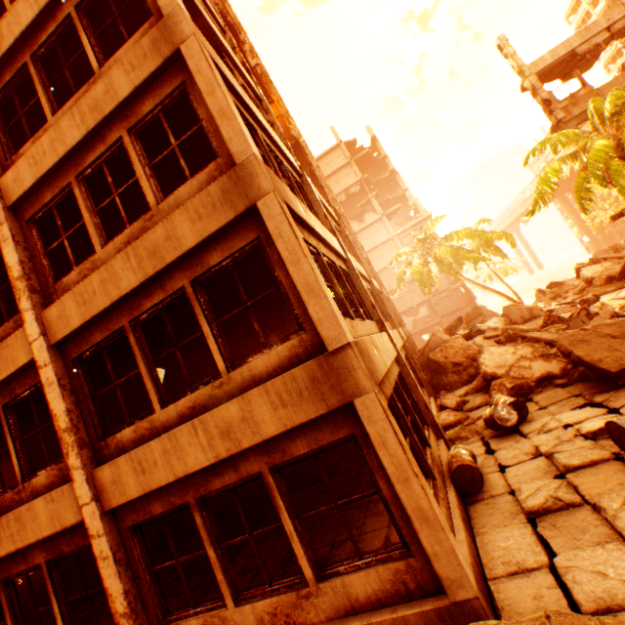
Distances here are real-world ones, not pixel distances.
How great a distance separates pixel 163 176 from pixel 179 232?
3701mm

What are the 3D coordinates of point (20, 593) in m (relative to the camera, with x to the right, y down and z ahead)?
(-12.61, 12.15, 13.52)

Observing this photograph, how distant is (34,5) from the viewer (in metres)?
6.12

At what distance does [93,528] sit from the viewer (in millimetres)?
5086

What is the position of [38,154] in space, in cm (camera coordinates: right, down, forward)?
(-520, -299, 593)

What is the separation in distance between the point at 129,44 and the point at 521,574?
32.6 feet

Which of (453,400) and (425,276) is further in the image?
(425,276)

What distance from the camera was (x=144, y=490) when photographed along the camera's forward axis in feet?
16.0

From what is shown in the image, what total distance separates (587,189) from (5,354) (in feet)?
66.7

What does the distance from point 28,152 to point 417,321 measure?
39.2m

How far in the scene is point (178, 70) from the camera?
5117mm

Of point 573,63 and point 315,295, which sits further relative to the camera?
point 573,63

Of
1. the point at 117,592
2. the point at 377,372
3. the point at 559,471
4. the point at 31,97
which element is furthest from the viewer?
the point at 31,97

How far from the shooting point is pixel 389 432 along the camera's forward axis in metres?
3.76

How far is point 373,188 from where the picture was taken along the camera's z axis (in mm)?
46969

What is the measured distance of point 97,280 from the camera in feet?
17.5

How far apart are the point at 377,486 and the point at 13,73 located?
10.3m

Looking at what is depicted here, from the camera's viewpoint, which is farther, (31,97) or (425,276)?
(425,276)

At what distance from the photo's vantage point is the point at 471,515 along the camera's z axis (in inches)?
207

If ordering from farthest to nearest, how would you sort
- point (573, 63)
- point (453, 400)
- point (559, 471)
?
point (573, 63) → point (453, 400) → point (559, 471)

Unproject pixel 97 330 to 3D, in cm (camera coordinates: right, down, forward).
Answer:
(-378, 32, 548)

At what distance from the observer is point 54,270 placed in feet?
20.9

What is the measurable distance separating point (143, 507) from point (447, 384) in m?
11.9
